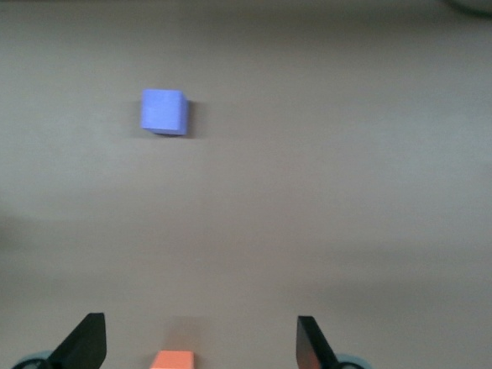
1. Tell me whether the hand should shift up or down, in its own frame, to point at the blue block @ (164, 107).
up
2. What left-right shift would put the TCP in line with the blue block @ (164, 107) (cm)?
left 7.9 centimeters
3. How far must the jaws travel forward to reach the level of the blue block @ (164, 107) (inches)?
14.1 inches
